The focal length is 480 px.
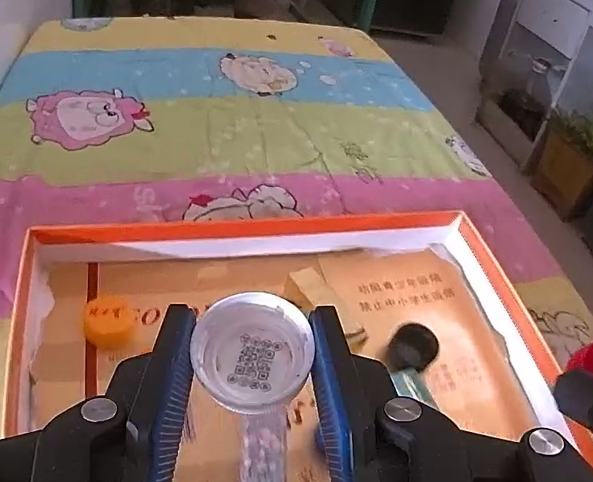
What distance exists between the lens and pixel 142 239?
0.277 m

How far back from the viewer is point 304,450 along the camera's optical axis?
22.6cm

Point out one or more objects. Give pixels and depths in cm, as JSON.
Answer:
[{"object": "QR code", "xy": [252, 349], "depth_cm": 11.4}, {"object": "orange-rimmed cardboard tray", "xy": [248, 225], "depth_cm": 29.4}]

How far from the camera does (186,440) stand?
21.6cm

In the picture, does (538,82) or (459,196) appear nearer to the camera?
(459,196)

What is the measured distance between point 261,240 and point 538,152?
1.409 metres

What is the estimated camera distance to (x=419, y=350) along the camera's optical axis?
0.268 meters

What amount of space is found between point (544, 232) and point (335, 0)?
5.366 feet

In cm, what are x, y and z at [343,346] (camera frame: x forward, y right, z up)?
(10.5, 1.1, -2.4)

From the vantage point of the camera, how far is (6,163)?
330 millimetres

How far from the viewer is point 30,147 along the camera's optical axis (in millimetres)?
350

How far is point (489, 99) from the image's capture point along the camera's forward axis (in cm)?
164.3

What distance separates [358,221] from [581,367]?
187mm

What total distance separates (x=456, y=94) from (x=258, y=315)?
198.7cm

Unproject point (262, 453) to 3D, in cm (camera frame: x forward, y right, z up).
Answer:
(20.2, -1.4, -9.7)

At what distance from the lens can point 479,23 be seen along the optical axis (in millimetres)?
2163

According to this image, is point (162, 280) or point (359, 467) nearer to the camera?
point (359, 467)

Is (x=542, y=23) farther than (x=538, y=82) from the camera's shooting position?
No
